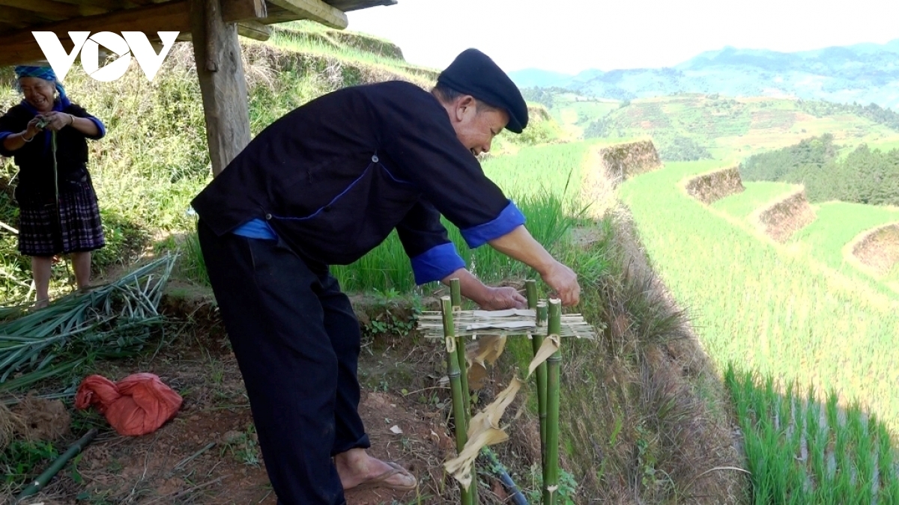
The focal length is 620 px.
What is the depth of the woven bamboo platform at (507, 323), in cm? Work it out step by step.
Opposite edges: (416, 329), (596, 328)
True size ≈ 40.0 cm
Apparent size = √((596 − 416)² + (329 − 328)²) = 180 px
Depth = focal length × true size / apparent size = 620 × 40.0 / 180 = 137.8 cm
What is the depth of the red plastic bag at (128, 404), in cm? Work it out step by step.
Opposite edges: (74, 405), (182, 400)
True size ≈ 39.3 cm
Apparent size = √((182 − 74)² + (405 − 400)²) = 108 px
Depth = focal length × true size / apparent size = 620 × 39.3 / 108 = 225.6 cm
